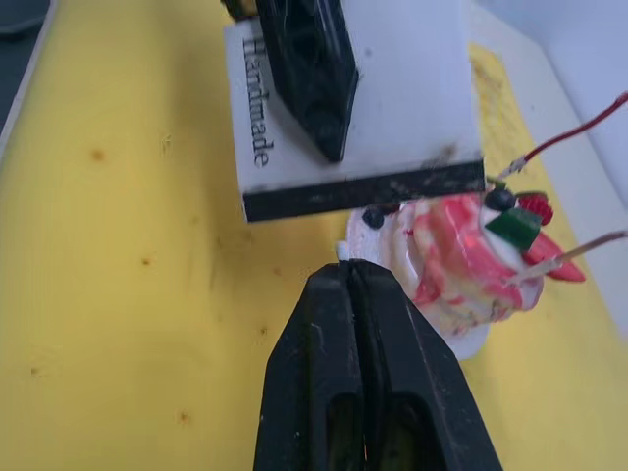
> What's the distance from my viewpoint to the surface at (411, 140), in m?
0.126 m
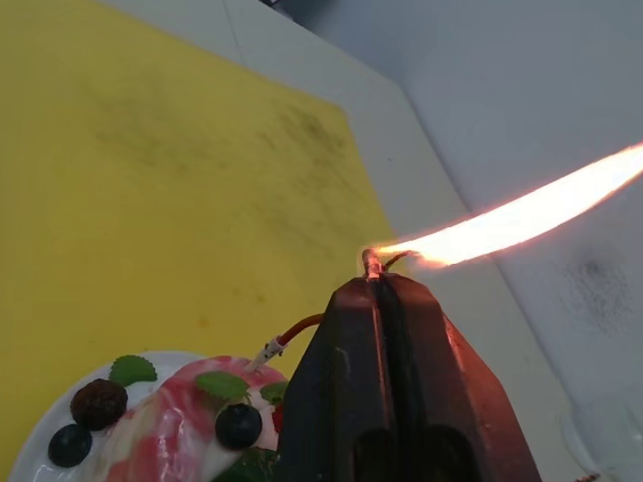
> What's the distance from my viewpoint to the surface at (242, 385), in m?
0.158 m
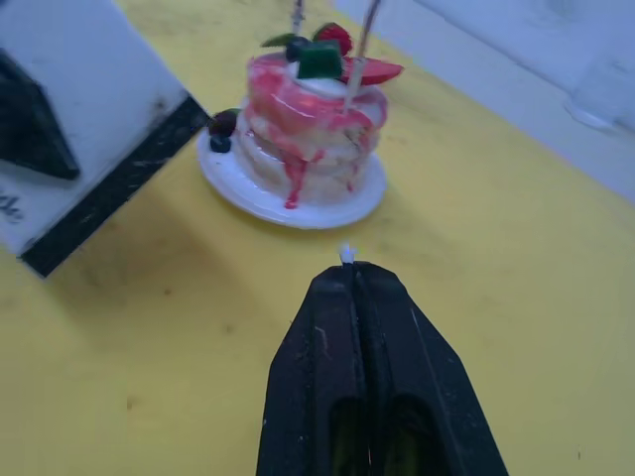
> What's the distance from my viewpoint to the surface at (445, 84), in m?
0.430 m
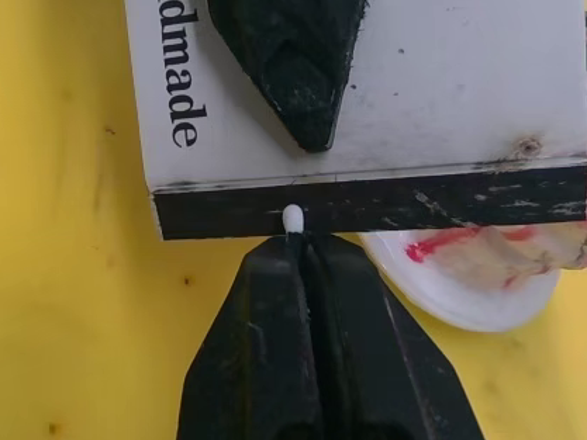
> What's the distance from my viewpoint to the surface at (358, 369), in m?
0.066 m
